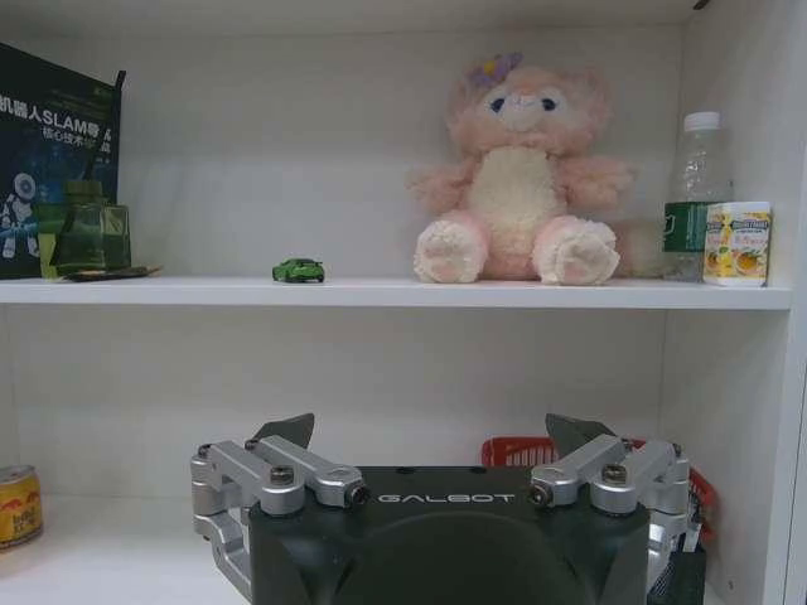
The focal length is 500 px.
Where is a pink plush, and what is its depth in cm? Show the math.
Location: (525, 125)
Edges: (440, 167), (630, 171)
Size in the image = √((630 - 440)² + (171 - 167)²) = 190 px
Physical size ≈ 20.7 cm
Depth = focal length × physical size / size in the image = 500 × 20.7 / 190 = 54.5 cm
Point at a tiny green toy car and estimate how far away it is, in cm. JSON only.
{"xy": [295, 270], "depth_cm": 49.6}
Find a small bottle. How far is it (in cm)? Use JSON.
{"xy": [701, 182], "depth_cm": 51.8}
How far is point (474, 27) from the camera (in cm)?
63.4
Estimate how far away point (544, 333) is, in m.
0.691
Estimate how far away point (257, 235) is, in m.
0.699
